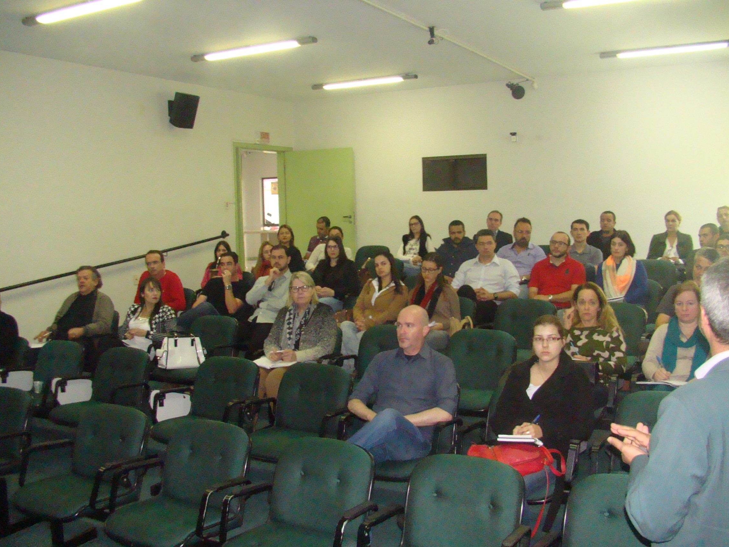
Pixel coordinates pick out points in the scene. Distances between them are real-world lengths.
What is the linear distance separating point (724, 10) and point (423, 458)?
491 cm

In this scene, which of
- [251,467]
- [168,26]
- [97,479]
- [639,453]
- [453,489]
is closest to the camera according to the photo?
[639,453]

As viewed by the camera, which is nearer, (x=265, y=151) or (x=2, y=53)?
(x=2, y=53)

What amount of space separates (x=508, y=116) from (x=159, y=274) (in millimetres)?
4929

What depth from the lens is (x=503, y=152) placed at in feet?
27.9

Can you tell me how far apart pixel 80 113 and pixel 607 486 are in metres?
6.71

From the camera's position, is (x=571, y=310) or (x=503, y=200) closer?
(x=571, y=310)

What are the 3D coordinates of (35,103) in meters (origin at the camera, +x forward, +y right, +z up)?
(6.67, -3.37, 1.74)

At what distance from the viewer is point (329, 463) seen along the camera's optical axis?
2.77 m

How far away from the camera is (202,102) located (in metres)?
8.39

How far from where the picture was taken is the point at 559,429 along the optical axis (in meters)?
3.03

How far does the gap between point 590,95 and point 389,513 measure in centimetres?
684

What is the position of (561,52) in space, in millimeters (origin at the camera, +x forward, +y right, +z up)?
(6874, 2120, 2372)

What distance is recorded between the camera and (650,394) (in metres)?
2.92

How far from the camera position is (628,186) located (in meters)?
7.83

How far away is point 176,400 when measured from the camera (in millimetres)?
4468

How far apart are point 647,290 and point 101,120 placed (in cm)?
596

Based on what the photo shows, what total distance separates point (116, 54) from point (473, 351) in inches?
196

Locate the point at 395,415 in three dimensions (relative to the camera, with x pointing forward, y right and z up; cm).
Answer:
(314, 15, -69)

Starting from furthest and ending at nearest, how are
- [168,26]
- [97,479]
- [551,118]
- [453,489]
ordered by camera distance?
[551,118]
[168,26]
[97,479]
[453,489]

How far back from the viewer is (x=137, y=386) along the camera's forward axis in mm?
4375

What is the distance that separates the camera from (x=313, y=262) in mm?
7838
